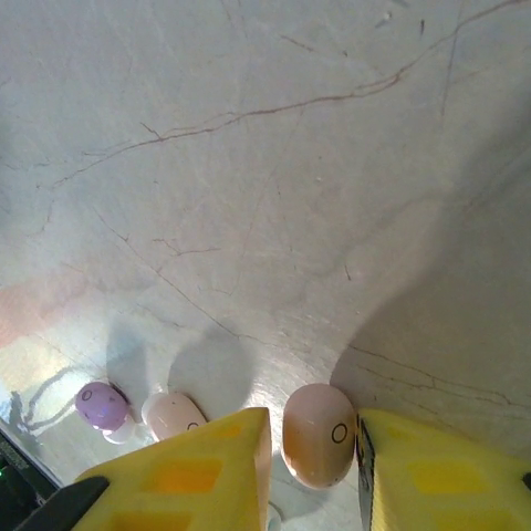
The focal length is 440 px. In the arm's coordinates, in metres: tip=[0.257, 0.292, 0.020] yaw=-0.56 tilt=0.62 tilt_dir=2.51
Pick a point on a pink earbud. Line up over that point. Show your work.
Pink earbud: pixel (319, 435)
Where the gripper would land: (313, 430)
Gap right in the image ≈ 0.003 m
Gap up in the image ≈ 0.004 m
Image right, in the arm's axes = (cos(yaw), sin(yaw)) = (cos(-0.56), sin(-0.56)) = (0.847, -0.531)
Image up, in the arm's axes = (-sin(yaw), cos(yaw)) = (0.531, 0.847)
Move = gap right × image right + gap up × image up = 0.003 × (0.847, -0.531) + 0.004 × (0.531, 0.847) = (0.005, 0.002) m
New position = tip + move = (0.257, 0.292) + (0.005, 0.002) = (0.262, 0.294) m
Distance to move = √(0.005² + 0.002²) = 0.005 m
Lined up to begin with (within 0.02 m)? 0.005 < 0.02, so yes
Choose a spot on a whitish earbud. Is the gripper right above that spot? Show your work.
Whitish earbud: pixel (174, 414)
Where the gripper would land: (313, 430)
Gap right in the image ≈ -0.055 m
Gap up in the image ≈ -0.026 m (measured parallel to the ground, though from here the point appears above the landing spot)
Image right, in the arm's axes = (cos(yaw), sin(yaw)) = (cos(-0.56), sin(-0.56)) = (0.847, -0.531)
Image up, in the arm's axes = (-sin(yaw), cos(yaw)) = (0.531, 0.847)
Move = gap right × image right + gap up × image up = -0.055 × (0.847, -0.531) + (-0.026) × (0.531, 0.847) = (-0.060, 0.007) m
New position = tip + move = (0.257, 0.292) + (-0.060, 0.007) = (0.197, 0.299) m
Distance to move = √((-0.060)² + 0.007²) = 0.060 m
Lined up (within 0.02 m)? 0.060 ≥ 0.02, so no
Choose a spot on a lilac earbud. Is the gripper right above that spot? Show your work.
Lilac earbud: pixel (102, 403)
Where the gripper would land: (313, 430)
Gap right in the image ≈ -0.103 m
Gap up in the image ≈ -0.045 m (measured parallel to the ground, though from here the point appears above the landing spot)
Image right, in the arm's axes = (cos(yaw), sin(yaw)) = (cos(-0.56), sin(-0.56)) = (0.847, -0.531)
Image up, in the arm's axes = (-sin(yaw), cos(yaw)) = (0.531, 0.847)
Move = gap right × image right + gap up × image up = -0.103 × (0.847, -0.531) + (-0.045) × (0.531, 0.847) = (-0.111, 0.017) m
New position = tip + move = (0.257, 0.292) + (-0.111, 0.017) = (0.146, 0.309) m
Distance to move = √((-0.111)² + 0.017²) = 0.112 m
Lined up (within 0.02 m)? 0.112 ≥ 0.02, so no
